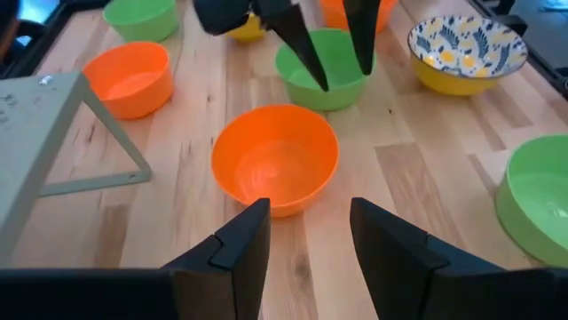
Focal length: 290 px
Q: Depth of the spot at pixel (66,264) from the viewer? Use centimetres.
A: 26.7 cm
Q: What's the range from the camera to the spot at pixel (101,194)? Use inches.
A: 12.2 in
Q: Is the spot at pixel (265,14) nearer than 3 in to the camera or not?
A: no
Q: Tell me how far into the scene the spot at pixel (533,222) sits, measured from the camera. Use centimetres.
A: 20.4 cm
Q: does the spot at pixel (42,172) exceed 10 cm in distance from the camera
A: yes
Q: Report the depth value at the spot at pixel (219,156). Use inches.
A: 11.0 in
